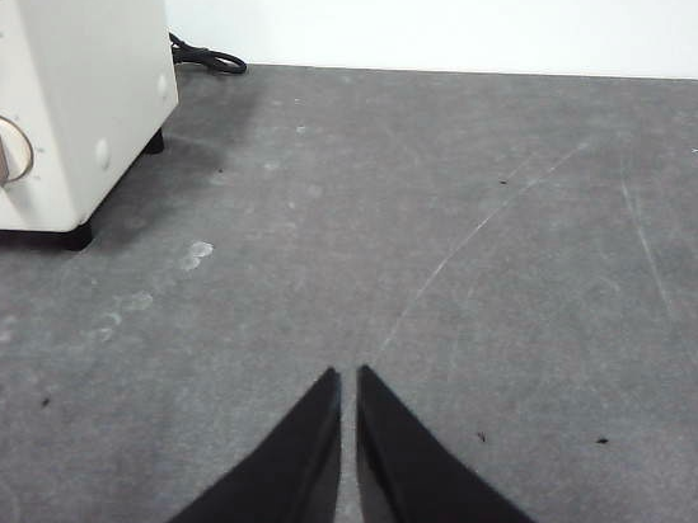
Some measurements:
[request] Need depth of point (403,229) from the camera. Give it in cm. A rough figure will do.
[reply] 39 centimeters, roughly.
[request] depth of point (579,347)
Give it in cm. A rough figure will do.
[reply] 30 centimeters, roughly.
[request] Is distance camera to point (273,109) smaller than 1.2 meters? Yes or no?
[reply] Yes
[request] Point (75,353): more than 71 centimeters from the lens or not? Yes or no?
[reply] No
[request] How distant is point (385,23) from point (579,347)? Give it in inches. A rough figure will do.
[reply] Somewhere around 19 inches.
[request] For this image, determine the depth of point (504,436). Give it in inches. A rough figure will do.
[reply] The depth is 10 inches.
